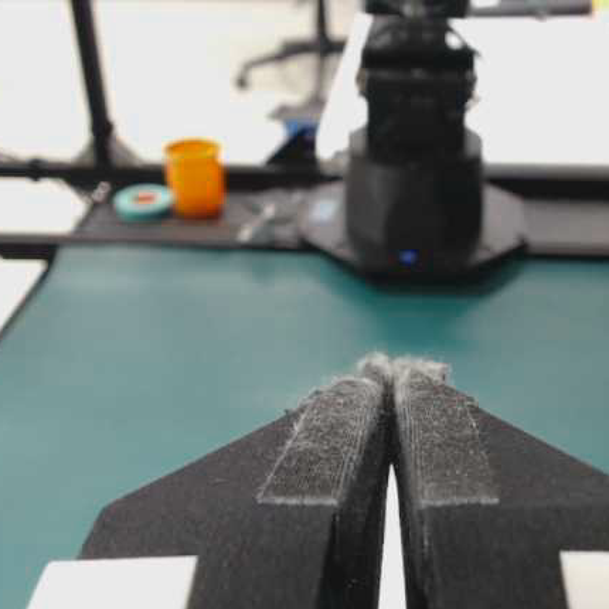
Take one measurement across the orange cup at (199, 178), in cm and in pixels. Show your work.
True size ≈ 5.5 cm
Endpoints: (166, 178), (224, 178)
Size in pixels = 224 - 166 = 58 px
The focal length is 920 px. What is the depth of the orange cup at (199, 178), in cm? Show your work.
Depth = focal length × true size / size in pixels = 920 × 5.5 / 58 = 87.2 cm
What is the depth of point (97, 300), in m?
0.752
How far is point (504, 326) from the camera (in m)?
0.733
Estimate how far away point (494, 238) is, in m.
0.817
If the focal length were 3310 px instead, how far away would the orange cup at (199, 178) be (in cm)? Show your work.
Depth = focal length × true size / size in pixels = 3310 × 5.5 / 58 = 313.9 cm
